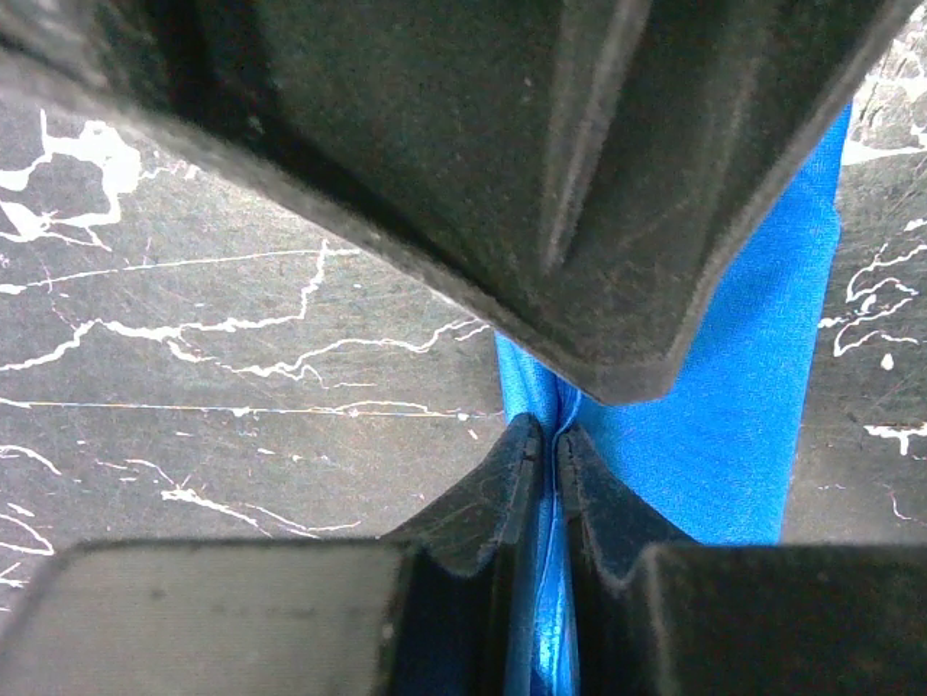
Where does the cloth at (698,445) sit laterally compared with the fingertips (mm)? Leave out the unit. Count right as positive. 34
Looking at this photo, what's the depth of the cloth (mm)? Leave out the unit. 141
